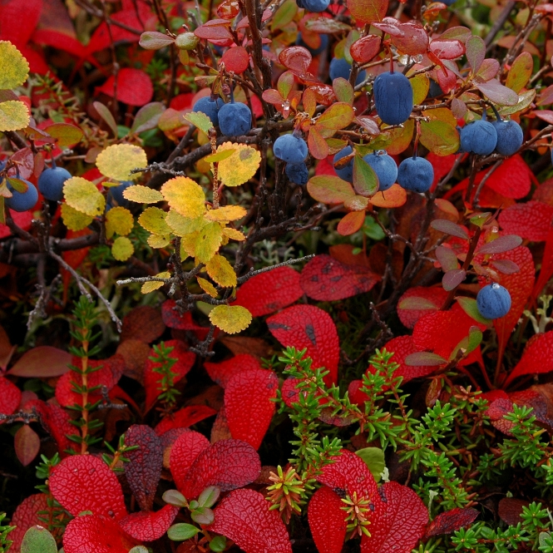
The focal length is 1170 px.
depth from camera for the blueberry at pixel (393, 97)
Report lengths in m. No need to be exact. 0.24 m.
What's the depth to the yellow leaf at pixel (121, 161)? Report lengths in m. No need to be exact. 0.27 m.
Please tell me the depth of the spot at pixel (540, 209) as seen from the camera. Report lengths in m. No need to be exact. 0.31 m.
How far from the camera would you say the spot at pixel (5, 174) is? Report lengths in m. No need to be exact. 0.27 m.
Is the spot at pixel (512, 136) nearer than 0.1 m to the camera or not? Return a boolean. False
